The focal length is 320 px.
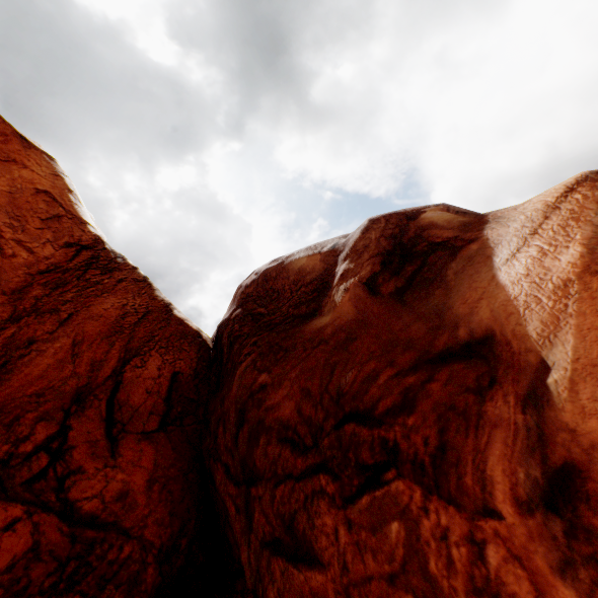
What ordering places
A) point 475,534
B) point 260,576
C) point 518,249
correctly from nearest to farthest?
point 475,534, point 518,249, point 260,576

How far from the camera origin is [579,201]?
478cm

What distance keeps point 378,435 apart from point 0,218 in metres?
11.7

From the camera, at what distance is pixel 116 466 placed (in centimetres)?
858

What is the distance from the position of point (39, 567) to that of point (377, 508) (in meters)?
7.18

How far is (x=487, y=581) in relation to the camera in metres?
3.75

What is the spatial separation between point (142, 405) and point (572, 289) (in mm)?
10921

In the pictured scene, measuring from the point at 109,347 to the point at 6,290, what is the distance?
3058mm

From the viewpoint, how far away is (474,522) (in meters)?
4.05

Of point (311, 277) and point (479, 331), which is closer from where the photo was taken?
point (479, 331)

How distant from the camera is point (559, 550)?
3.39 metres

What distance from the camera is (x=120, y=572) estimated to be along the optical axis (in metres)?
7.57

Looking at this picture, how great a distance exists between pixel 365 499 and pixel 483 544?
176 centimetres

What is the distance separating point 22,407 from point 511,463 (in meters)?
9.95

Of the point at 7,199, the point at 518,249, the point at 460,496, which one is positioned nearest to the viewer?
the point at 460,496

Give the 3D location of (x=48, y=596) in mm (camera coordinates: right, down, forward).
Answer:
(-5076, 6007, 6671)

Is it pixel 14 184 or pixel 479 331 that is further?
pixel 14 184

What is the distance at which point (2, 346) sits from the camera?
8114mm

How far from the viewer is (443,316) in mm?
6610

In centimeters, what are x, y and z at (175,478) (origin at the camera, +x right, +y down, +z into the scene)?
(-372, 541, 990)

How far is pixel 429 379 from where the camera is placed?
571 centimetres

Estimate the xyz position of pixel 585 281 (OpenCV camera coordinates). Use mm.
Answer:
(3491, -221, 3998)

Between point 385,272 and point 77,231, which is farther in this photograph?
point 77,231
